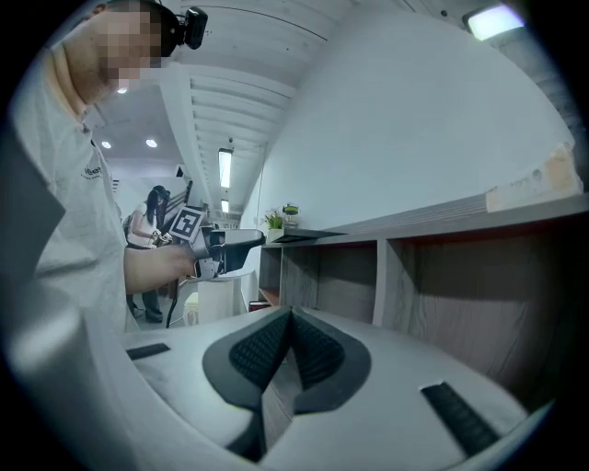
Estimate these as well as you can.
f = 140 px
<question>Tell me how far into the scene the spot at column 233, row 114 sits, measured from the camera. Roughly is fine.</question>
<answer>129cm</answer>
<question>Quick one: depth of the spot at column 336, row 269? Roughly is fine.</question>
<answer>38cm</answer>
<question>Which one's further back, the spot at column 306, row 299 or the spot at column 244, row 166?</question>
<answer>The spot at column 244, row 166</answer>
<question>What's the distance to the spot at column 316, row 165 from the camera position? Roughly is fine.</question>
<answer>54cm</answer>
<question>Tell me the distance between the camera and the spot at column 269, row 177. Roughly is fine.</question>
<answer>132cm</answer>
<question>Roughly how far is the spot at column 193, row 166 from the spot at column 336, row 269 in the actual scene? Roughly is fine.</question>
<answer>279cm</answer>
